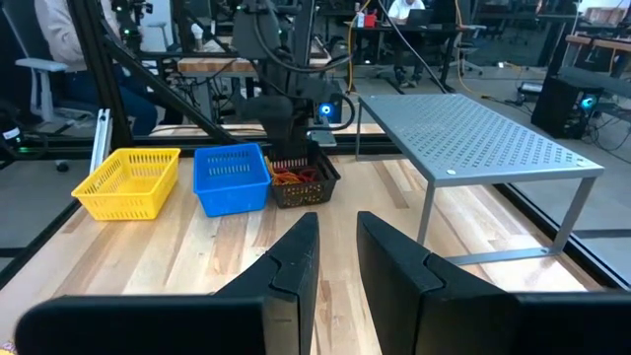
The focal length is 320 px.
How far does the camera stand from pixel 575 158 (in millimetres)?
402

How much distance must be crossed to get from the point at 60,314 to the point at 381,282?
0.214 feet

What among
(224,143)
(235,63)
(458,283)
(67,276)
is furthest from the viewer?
(235,63)

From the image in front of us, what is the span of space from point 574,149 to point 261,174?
10.766ft

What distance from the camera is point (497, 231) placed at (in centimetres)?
48.8

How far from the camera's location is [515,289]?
39.0cm

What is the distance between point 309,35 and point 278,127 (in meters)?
0.14

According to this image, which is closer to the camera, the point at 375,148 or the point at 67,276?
the point at 67,276

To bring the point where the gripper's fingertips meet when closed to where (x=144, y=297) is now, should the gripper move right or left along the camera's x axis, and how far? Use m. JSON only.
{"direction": "left", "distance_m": 0.029}

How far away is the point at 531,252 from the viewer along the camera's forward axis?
0.44 meters

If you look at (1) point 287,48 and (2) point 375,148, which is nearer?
(1) point 287,48

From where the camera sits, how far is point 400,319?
70 millimetres

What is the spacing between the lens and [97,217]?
1.561ft

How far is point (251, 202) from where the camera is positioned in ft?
1.65

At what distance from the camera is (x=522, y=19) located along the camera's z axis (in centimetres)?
411.9

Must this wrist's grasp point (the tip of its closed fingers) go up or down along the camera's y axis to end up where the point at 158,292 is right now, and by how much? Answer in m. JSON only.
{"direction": "down", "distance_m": 0.120}

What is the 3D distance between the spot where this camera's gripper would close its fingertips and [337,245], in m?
0.35

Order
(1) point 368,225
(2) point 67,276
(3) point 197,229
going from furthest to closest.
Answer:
1. (3) point 197,229
2. (2) point 67,276
3. (1) point 368,225

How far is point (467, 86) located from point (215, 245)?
4480mm

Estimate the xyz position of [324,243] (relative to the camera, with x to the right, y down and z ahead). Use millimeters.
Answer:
(15, 97, 458)

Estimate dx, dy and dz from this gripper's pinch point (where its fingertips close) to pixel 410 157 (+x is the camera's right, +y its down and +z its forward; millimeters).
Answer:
(113, -41, 304)

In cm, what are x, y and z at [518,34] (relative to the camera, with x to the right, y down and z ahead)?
(283.1, -195.0, 441.9)

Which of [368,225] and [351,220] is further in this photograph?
[351,220]

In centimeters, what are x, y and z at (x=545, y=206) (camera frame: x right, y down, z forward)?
(39.3, 5.4, 54.1)

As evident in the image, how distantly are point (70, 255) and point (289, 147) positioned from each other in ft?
1.22

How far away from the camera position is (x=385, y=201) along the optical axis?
55.0cm

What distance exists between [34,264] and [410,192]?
1.848 ft
